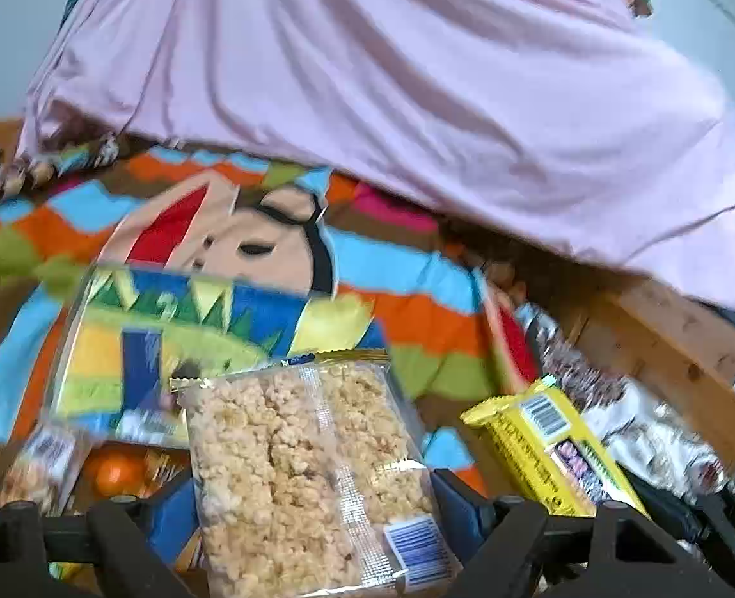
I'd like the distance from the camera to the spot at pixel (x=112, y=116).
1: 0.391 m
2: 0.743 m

2

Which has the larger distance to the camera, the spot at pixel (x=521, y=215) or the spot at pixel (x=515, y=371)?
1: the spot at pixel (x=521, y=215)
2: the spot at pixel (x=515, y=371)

1

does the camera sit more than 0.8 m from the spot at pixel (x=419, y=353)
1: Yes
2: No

2

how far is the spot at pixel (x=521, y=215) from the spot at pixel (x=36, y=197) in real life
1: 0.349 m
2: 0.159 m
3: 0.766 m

3

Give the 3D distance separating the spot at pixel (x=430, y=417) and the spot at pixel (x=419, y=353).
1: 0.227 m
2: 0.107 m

2

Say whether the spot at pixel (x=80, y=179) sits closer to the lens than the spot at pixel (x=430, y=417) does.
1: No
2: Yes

1

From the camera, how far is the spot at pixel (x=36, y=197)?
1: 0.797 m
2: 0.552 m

2

